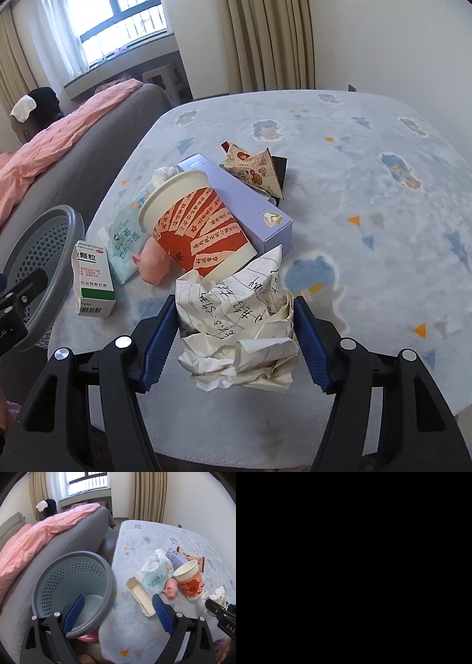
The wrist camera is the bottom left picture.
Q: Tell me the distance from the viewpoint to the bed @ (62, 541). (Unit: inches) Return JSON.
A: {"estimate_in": 14}
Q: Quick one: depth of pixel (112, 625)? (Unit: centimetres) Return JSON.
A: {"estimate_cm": 16}
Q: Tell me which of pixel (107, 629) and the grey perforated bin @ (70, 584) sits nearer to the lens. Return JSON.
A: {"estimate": "pixel (107, 629)"}
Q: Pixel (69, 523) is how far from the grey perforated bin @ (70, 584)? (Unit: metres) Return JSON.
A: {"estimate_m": 0.38}
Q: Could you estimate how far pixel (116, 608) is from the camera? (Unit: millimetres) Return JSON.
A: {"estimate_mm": 182}
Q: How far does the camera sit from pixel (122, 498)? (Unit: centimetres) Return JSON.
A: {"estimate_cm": 136}
